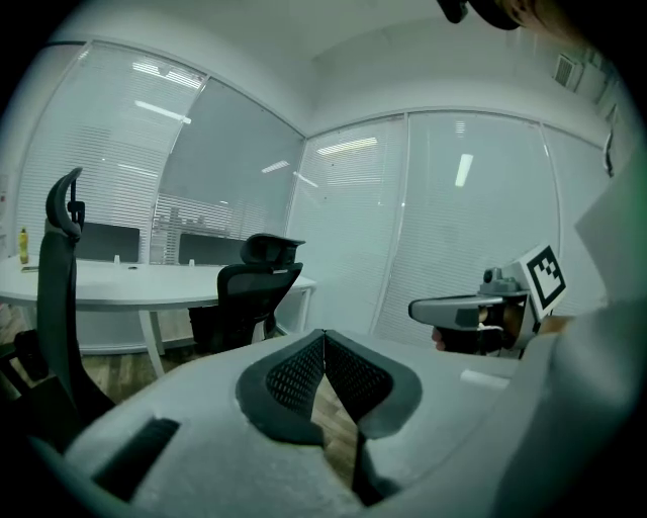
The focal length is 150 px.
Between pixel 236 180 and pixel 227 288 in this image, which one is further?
pixel 236 180

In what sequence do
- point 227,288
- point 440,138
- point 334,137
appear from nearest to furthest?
point 227,288
point 440,138
point 334,137

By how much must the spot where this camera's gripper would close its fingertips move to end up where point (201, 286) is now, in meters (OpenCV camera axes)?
(-0.718, 0.125, 0.630)

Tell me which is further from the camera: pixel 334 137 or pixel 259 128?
pixel 334 137

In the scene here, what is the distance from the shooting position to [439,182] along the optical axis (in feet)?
2.874

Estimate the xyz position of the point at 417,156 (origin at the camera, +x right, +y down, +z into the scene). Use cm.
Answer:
(72.8, -78.4, 96.3)

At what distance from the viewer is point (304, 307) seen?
4.469ft

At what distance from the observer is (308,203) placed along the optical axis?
5.104ft

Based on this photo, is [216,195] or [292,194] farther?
[292,194]

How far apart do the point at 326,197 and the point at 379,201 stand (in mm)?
533

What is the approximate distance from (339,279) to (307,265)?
14.78 inches

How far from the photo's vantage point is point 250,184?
1293mm

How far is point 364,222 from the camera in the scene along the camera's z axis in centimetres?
119.8

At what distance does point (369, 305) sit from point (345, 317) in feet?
0.809

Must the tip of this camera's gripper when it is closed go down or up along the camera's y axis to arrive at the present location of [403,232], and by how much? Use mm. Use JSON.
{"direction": "up", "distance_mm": 227}

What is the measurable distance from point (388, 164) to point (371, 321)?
1.276m

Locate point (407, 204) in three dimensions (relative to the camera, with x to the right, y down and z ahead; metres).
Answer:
(0.615, -0.377, 1.009)

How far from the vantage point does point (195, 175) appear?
90.0 centimetres

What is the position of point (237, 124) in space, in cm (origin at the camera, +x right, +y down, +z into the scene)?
(-78.7, -119.0, 101.4)

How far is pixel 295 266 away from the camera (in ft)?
2.866

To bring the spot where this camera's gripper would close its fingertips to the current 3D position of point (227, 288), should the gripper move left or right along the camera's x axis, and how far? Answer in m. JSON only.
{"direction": "left", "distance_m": 0.423}

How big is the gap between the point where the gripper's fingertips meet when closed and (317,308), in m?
1.367

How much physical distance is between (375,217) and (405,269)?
18.26 inches

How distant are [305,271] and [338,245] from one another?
1.441 ft

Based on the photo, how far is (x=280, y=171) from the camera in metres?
1.521

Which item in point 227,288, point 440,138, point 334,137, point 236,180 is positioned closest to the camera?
point 227,288

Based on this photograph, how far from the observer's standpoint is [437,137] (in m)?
0.858
